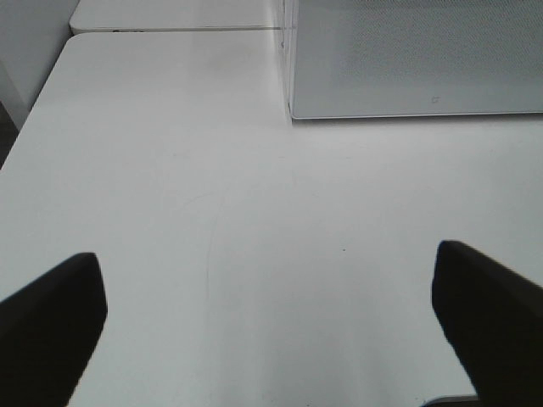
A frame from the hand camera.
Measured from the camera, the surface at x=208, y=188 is 47.8 centimetres away.
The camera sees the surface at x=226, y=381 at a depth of 34.3 centimetres.
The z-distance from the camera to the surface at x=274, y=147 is 52.0 centimetres.
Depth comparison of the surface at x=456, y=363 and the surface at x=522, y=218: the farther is the surface at x=522, y=218.
